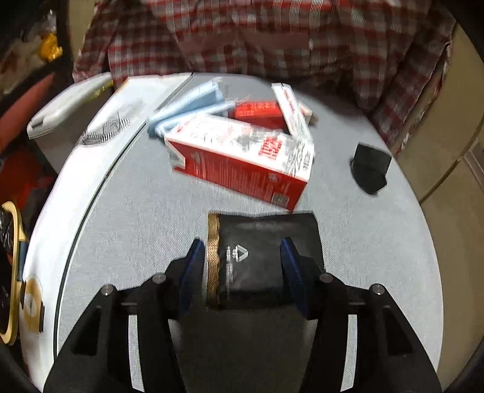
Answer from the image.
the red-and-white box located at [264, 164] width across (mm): 58
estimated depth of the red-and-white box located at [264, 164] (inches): 4.9
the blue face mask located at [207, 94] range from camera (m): 0.173
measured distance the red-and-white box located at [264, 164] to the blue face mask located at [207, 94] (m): 0.112
